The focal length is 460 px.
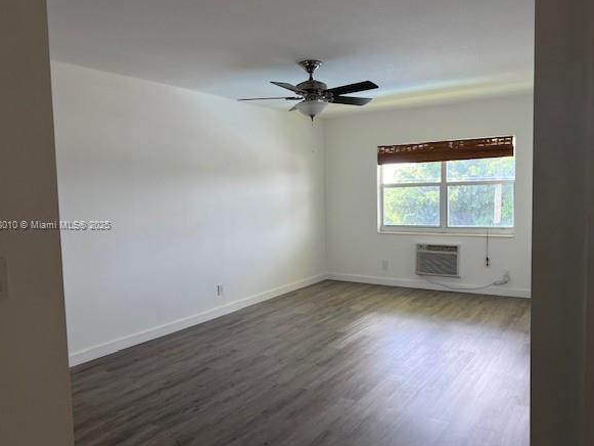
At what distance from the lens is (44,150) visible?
52.9 inches

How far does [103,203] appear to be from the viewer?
4132mm

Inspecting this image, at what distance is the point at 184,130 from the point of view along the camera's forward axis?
4.91 m

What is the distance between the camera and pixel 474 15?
117 inches

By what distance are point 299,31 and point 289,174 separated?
3419 mm

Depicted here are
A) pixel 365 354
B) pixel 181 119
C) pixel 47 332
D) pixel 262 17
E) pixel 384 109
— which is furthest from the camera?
pixel 384 109

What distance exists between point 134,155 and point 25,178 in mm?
3241

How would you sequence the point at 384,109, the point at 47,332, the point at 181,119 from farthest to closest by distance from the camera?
the point at 384,109 → the point at 181,119 → the point at 47,332

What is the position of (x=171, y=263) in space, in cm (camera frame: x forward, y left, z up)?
(477, 131, -42)

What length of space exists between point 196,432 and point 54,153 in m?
1.99

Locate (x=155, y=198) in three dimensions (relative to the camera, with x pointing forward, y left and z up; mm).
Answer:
(4618, 1422, 242)

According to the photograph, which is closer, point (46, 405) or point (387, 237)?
point (46, 405)

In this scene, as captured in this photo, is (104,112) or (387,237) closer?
(104,112)

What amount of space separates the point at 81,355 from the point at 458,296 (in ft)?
15.0

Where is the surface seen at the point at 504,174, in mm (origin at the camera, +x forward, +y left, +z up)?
(5974, -2697, 631)

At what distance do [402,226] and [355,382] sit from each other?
3.74 metres

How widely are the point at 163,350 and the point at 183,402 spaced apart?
3.86 ft

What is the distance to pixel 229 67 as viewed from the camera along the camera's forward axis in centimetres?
404

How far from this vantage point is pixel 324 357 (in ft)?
13.0

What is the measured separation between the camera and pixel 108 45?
3.38m

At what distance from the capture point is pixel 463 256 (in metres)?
6.25

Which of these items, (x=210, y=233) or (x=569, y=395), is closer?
(x=569, y=395)

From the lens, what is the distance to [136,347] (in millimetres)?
4311
